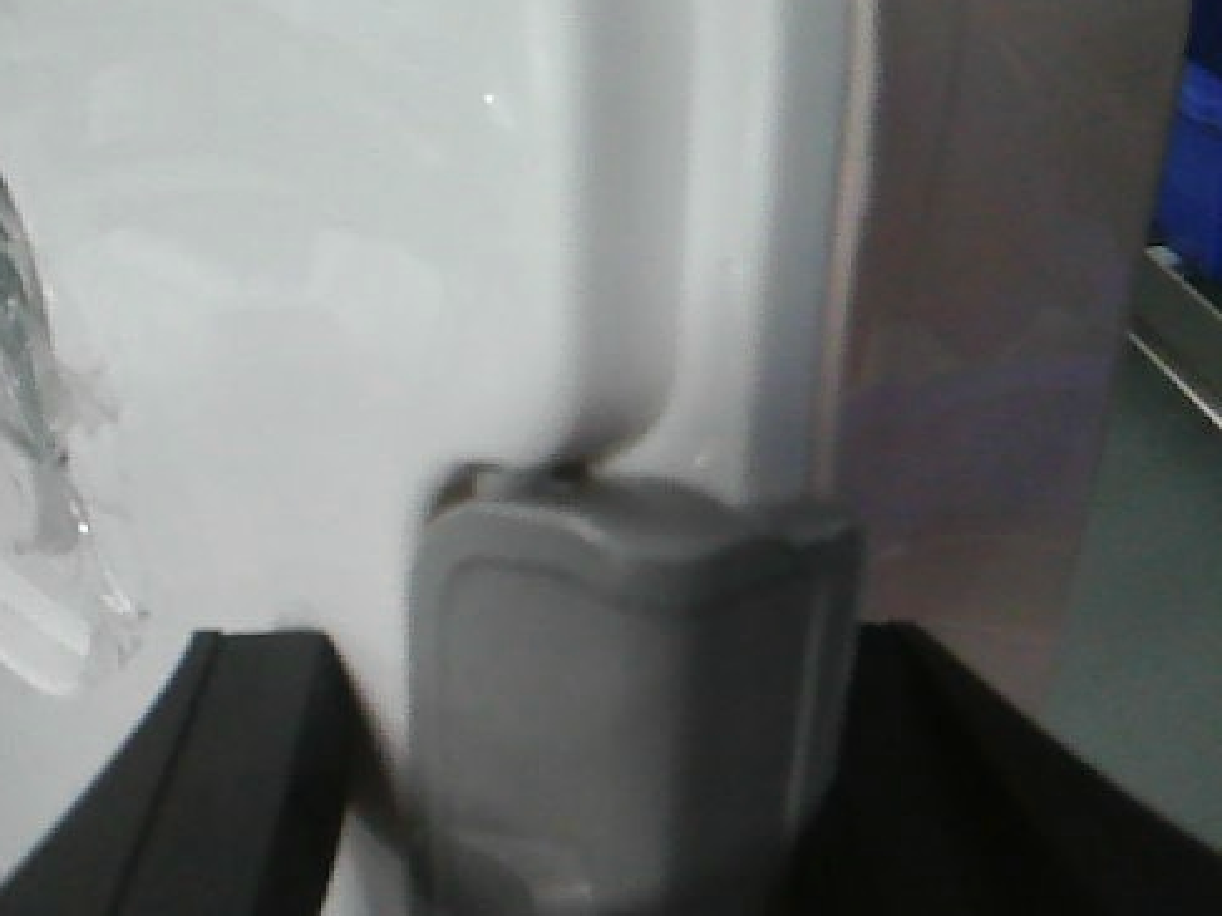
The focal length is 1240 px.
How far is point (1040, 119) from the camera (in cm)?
9.2
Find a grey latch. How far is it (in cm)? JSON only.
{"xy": [631, 646], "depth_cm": 7.9}
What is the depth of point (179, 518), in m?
0.13
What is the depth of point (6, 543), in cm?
16.4
